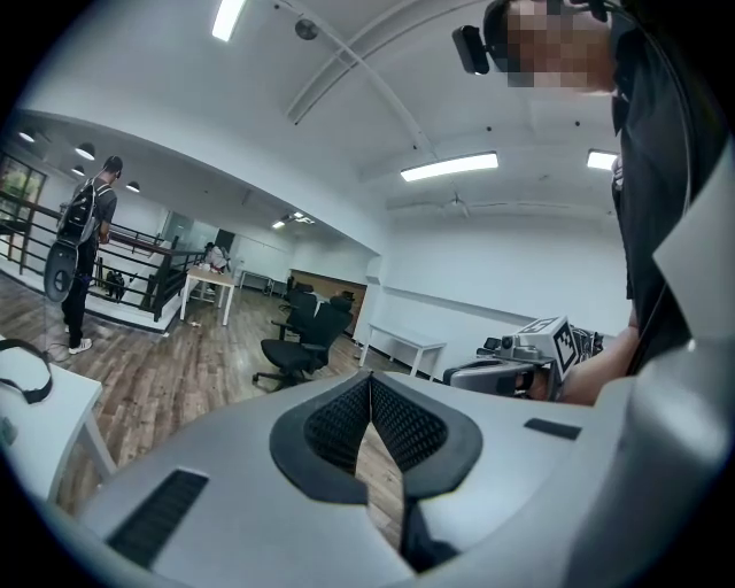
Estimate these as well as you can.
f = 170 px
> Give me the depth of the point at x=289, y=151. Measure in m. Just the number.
2.039
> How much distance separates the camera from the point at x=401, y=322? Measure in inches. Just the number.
133.6
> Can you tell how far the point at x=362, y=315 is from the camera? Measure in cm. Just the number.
406.1
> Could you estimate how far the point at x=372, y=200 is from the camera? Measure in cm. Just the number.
338.7
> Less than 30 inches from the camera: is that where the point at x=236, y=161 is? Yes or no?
No.
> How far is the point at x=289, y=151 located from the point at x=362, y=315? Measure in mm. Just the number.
3511
